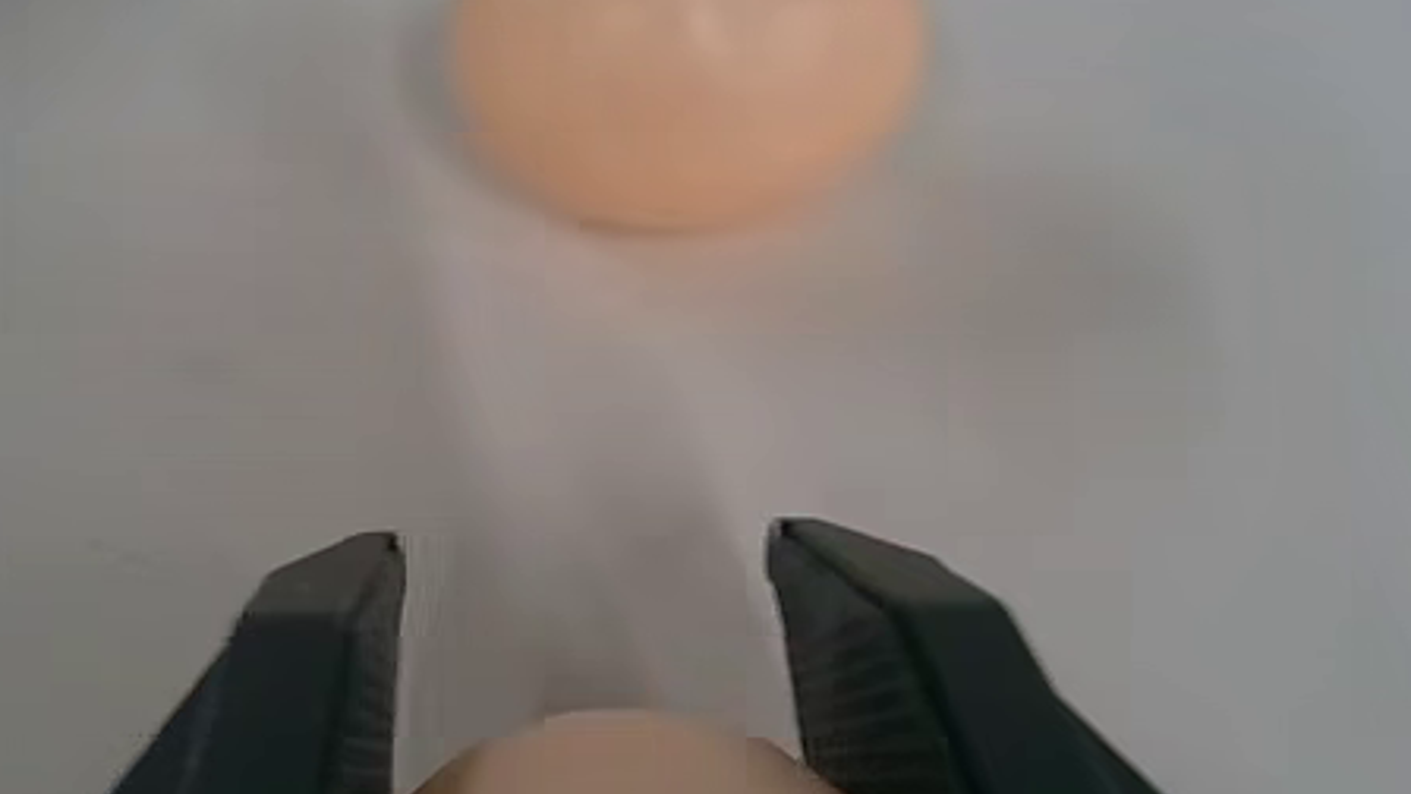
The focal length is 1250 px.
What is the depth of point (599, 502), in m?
0.121
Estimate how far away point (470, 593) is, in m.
0.116
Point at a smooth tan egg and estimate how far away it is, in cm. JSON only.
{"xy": [688, 29], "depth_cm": 12.2}
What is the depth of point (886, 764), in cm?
7.5
